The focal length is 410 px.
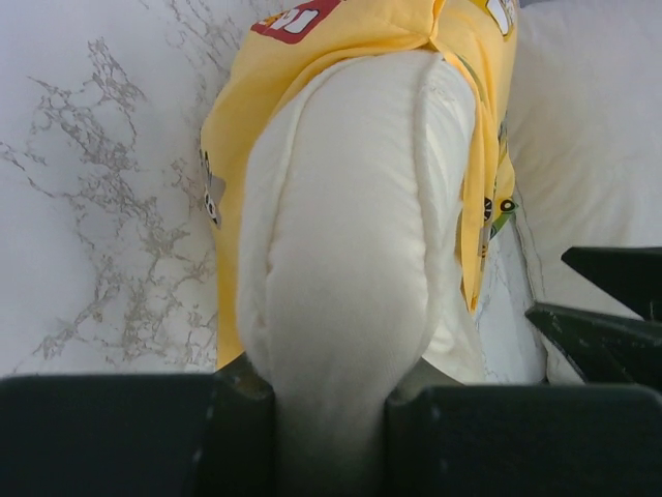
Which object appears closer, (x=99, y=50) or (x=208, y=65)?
(x=99, y=50)

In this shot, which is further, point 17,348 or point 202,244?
point 202,244

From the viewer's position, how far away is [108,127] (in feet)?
0.918

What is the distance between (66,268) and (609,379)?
334 millimetres

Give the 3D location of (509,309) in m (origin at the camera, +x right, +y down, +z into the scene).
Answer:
(0.244, 0.083, 0.571)

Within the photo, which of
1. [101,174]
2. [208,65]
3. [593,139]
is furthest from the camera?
[593,139]

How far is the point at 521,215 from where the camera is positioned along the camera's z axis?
564 mm

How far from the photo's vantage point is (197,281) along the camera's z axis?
308mm

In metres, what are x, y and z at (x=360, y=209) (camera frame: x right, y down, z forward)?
(0.005, -0.008, 0.084)

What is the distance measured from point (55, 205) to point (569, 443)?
30.4 cm

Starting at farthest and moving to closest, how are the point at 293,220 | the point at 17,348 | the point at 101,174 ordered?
the point at 101,174 → the point at 17,348 → the point at 293,220

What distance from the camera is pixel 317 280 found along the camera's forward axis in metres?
0.076

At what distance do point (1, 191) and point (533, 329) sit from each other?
0.636m

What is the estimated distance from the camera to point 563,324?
0.761 ft

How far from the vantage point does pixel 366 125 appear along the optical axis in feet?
0.332

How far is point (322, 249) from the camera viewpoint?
0.079m

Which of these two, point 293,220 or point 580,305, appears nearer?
point 293,220

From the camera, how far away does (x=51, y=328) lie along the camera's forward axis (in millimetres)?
250

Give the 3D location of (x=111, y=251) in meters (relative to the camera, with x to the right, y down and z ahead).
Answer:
(-0.154, 0.001, 0.275)

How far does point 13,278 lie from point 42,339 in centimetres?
4.1

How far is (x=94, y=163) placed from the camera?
0.273 m

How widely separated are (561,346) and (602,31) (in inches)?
16.29

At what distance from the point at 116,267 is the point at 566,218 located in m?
0.494
